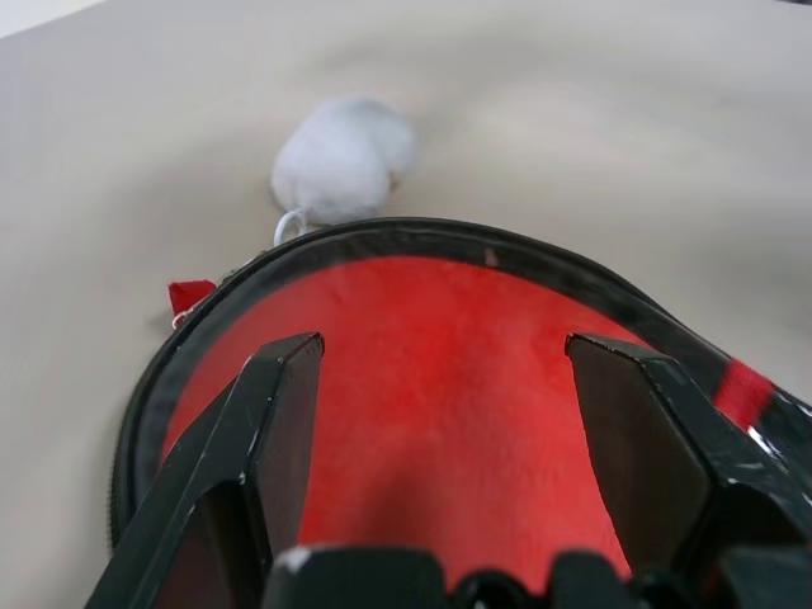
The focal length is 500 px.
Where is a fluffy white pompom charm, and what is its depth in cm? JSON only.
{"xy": [339, 168], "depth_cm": 22.3}
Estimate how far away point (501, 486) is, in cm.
15.1
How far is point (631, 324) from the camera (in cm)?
19.0
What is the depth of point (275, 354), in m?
0.081
